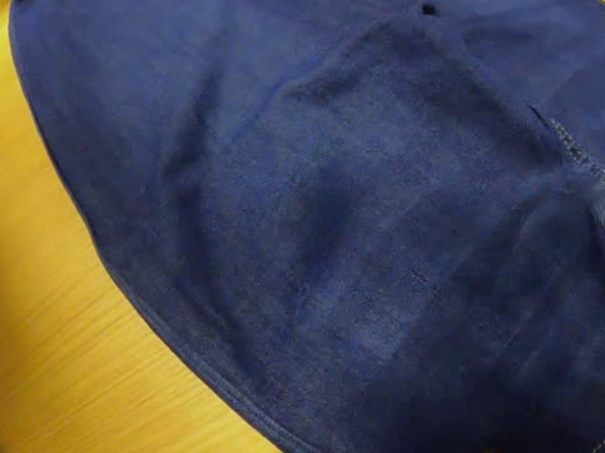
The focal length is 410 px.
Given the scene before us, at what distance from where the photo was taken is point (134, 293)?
6.96 inches

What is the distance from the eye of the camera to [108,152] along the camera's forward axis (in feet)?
0.68

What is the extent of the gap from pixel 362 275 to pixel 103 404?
144mm

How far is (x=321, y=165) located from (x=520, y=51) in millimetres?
161

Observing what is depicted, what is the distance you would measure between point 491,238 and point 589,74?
16.3 cm

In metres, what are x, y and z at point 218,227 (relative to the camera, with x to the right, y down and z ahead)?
(-0.038, -0.001, 0.179)

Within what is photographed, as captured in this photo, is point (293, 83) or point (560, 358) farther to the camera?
point (293, 83)

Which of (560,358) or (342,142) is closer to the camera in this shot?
(560,358)

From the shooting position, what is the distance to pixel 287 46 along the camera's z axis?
8.34 inches

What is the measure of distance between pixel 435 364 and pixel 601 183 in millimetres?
138

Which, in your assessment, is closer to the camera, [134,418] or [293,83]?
[134,418]

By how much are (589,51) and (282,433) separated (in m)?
0.32

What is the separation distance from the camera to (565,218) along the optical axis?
0.16 metres

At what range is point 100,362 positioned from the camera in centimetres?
16.7

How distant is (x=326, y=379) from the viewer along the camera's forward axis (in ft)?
0.50

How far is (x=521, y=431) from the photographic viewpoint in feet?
0.42

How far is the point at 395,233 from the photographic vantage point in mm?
167

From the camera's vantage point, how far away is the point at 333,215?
0.17 meters

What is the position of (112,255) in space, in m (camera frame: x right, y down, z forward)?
(-0.096, 0.012, 0.185)

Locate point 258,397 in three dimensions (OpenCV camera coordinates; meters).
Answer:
(-0.020, 0.079, 0.153)

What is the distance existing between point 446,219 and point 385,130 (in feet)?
0.19
